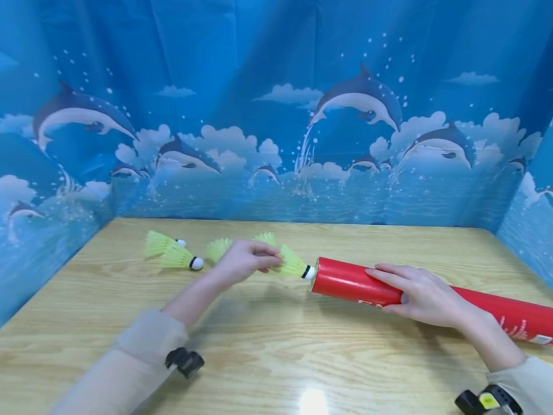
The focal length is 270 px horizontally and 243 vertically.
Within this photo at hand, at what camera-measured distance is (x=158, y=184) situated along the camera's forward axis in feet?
2.136

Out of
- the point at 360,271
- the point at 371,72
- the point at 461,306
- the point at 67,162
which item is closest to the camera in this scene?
the point at 461,306

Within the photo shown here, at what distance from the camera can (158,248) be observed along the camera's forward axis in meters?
0.567

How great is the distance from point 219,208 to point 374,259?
1.333ft

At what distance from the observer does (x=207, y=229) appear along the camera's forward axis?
2.284ft

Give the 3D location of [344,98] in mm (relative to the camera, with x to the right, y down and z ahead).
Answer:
(131, -231, 522)

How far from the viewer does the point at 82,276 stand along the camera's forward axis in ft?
1.814

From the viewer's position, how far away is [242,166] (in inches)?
25.37

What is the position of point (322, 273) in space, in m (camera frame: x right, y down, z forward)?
(0.074, 0.116, 0.434)

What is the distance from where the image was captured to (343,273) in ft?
1.412

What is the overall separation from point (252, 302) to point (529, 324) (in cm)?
43.9

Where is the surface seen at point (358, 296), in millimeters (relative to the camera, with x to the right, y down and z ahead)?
(131, 157, 428)

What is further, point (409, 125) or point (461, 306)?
point (409, 125)

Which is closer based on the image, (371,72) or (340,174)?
(371,72)

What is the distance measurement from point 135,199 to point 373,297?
594mm

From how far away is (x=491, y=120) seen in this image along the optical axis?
0.540 meters

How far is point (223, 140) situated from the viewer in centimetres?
59.0

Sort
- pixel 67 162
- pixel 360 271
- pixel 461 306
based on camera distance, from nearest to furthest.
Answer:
pixel 461 306 → pixel 360 271 → pixel 67 162

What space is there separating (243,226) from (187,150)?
24.4 centimetres

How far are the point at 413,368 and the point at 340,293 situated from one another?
155 millimetres

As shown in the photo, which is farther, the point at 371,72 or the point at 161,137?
the point at 161,137

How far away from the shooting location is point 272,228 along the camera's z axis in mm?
707

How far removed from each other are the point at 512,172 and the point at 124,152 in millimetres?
910
